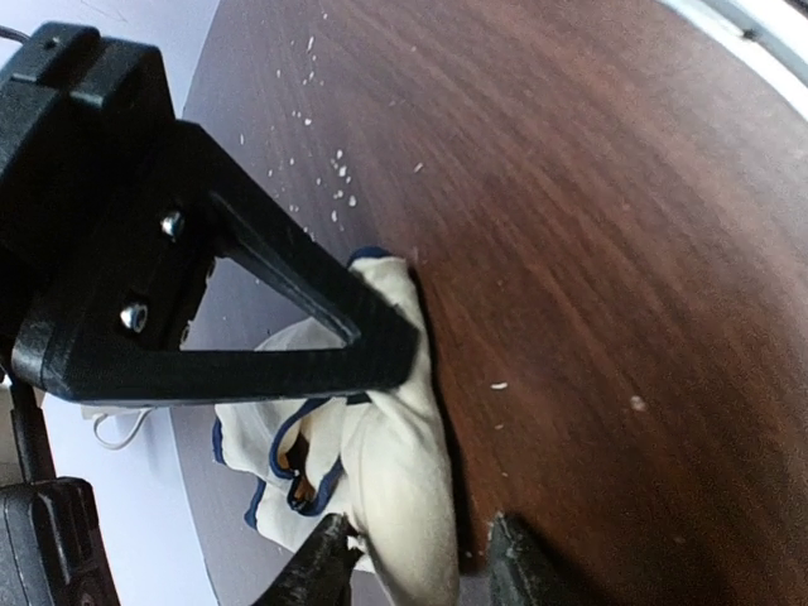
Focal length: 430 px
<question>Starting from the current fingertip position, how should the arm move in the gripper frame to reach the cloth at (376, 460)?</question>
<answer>Left by 0.011 m; up by 0.013 m; forward by 0.014 m</answer>
